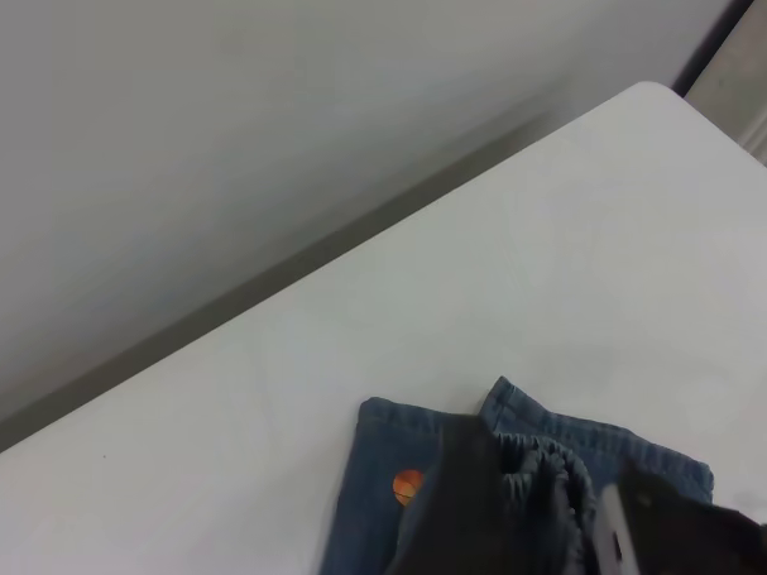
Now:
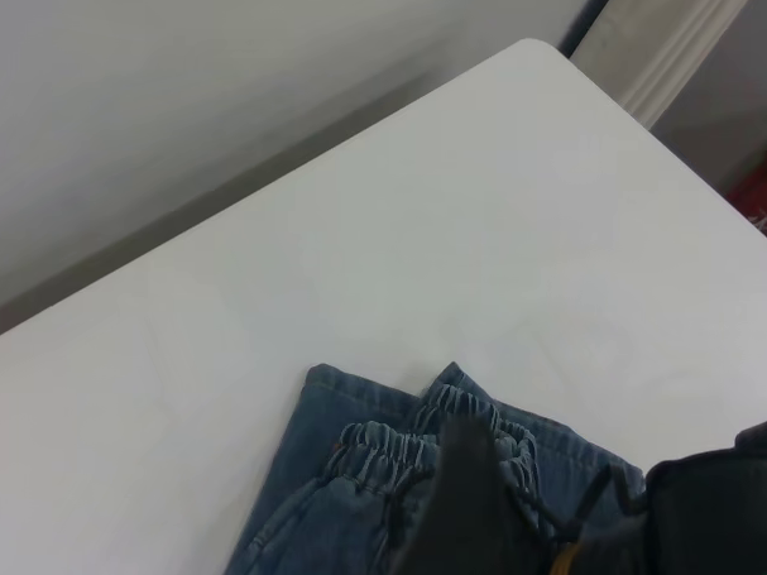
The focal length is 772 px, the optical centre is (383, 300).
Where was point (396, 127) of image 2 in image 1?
[508, 173]
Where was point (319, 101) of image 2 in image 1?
[432, 151]
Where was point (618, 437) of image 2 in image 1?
[744, 493]
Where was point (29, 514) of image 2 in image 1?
[164, 546]
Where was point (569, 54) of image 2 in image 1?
[684, 94]
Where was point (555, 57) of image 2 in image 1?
[670, 99]
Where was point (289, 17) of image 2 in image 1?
[408, 74]
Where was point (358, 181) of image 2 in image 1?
[471, 228]
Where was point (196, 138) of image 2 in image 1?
[318, 190]
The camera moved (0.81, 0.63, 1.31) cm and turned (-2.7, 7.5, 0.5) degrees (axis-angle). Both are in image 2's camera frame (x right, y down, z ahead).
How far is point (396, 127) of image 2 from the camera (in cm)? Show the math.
Match in image 1: (508, 173)
Lens distortion: small
Corrected for the turn = (508, 173) rotated by (2.7, -7.5, -0.5) degrees = (405, 136)
Disparity in x = 405 - 396 = 9 px, too small to triangulate
Depth ≈ 66.6 cm
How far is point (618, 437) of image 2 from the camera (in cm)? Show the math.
Match in image 1: (744, 493)
Lens distortion: small
Corrected for the turn = (744, 493) rotated by (2.7, -7.5, -0.5) degrees = (626, 444)
Disparity in x = 626 - 618 = 8 px, too small to triangulate
Depth ≈ 57.7 cm
